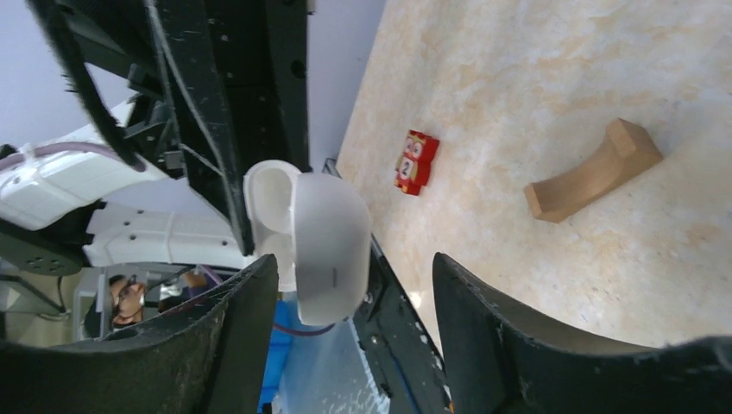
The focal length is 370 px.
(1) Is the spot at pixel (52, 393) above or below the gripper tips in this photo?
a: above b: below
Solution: b
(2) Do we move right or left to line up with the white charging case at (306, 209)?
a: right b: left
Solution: b
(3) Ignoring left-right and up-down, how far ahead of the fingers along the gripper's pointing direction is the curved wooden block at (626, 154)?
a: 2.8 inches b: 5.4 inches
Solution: a
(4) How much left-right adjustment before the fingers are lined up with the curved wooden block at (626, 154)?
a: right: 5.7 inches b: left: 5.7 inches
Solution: a
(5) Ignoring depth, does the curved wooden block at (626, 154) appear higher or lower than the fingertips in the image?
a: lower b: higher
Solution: b
